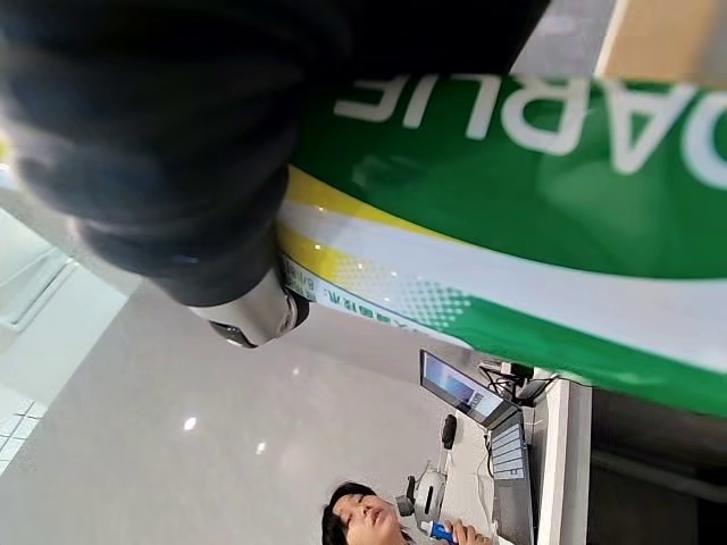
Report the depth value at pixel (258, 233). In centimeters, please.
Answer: 7.3 centimeters
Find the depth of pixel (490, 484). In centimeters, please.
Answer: 98.6 centimeters
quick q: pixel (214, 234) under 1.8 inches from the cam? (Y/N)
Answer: N
